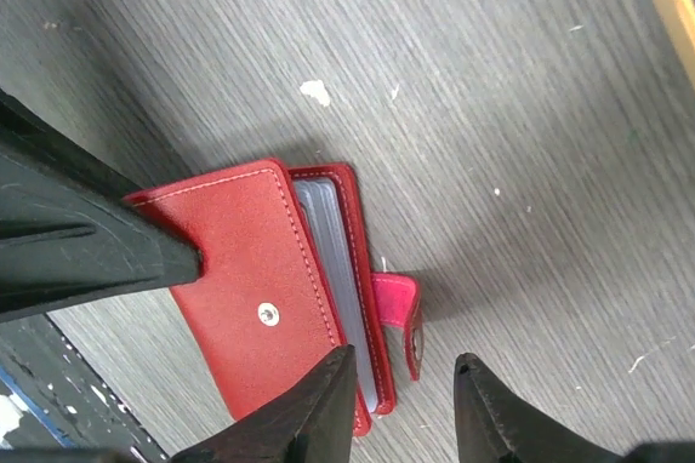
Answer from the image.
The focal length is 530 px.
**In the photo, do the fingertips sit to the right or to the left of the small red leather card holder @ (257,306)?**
Right.

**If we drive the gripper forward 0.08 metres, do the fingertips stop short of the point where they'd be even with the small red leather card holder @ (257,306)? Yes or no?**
No.

